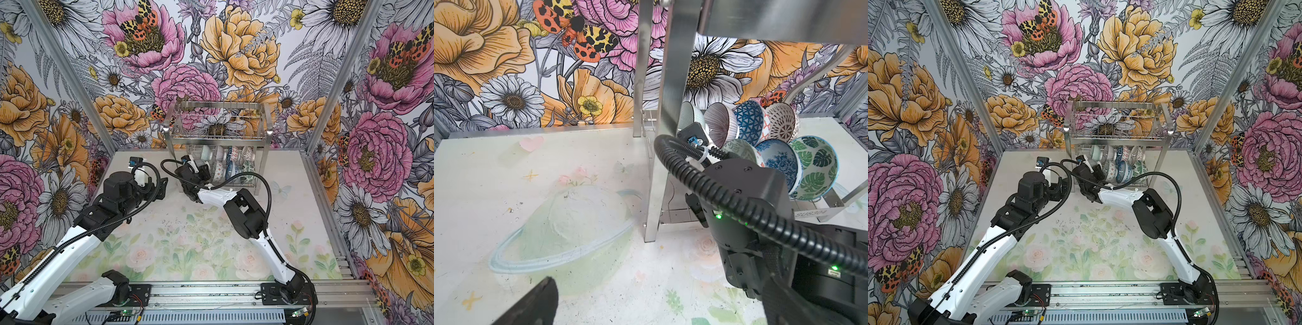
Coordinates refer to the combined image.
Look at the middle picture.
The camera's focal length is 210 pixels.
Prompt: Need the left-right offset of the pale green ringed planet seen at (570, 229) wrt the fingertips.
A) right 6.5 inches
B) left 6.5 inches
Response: B)

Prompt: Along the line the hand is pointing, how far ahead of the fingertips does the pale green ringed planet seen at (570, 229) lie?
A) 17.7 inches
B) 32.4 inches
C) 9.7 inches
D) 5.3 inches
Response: C)

